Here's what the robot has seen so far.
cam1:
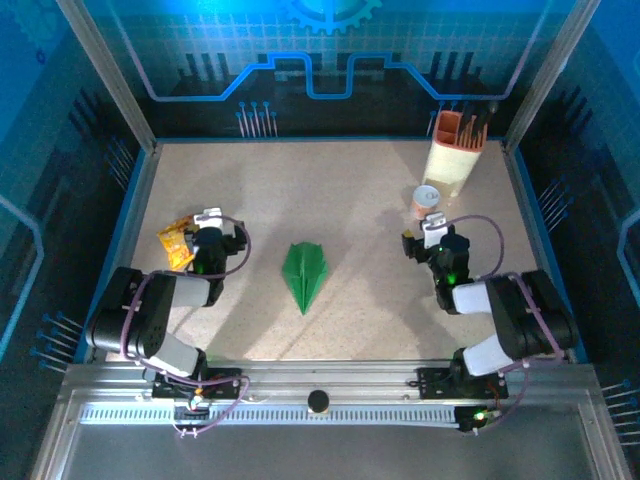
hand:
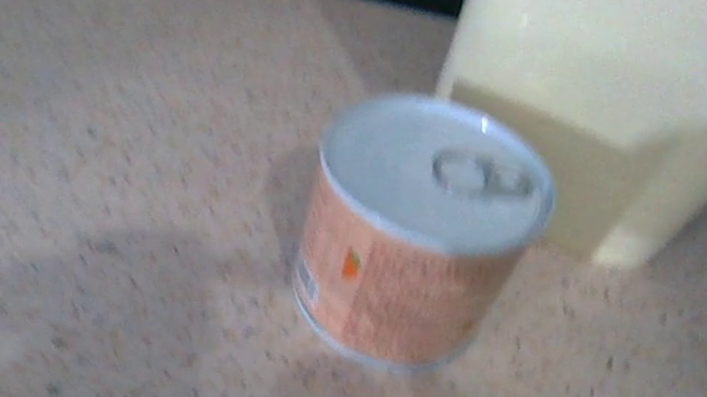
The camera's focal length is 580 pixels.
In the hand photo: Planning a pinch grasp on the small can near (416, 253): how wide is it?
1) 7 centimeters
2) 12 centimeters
1

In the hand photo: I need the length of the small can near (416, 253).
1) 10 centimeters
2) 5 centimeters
1

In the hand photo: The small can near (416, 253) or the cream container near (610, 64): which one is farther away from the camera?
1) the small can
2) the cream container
2

